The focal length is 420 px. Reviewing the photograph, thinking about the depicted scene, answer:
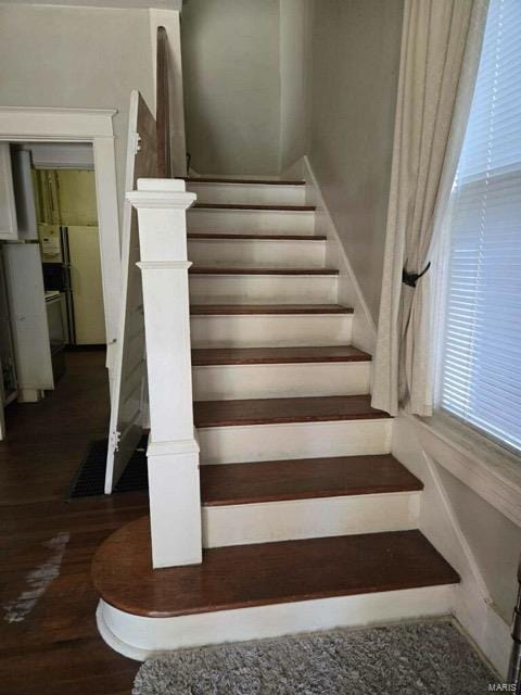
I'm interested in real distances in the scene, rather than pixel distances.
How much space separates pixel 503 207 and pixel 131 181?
1.44m

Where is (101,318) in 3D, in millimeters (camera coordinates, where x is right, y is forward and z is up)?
(-2306, 6152, 417)

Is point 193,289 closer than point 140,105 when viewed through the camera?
No

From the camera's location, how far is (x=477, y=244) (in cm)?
136

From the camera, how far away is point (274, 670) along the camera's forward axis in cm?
128

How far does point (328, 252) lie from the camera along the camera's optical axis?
2648 mm

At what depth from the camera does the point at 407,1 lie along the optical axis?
4.85ft

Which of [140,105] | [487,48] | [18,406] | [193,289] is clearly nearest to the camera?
[487,48]

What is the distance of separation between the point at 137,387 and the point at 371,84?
208cm

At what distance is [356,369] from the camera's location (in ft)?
6.74

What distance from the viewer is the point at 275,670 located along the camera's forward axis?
1284mm

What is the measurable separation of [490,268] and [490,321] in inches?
6.5

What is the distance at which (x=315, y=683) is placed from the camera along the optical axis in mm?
1244

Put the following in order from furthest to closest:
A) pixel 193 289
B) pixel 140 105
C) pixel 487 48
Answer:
pixel 193 289 > pixel 140 105 > pixel 487 48

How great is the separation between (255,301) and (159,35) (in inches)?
68.9

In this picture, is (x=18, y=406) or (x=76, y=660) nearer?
(x=76, y=660)

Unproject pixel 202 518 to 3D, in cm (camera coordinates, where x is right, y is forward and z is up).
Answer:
(-21, 153, -62)

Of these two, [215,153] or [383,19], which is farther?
[215,153]

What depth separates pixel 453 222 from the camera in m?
1.47

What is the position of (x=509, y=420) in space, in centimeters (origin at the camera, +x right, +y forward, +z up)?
(74, 127, -22)

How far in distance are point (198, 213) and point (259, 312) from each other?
3.15 feet

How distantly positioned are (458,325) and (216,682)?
1357 mm

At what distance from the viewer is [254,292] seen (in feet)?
7.89
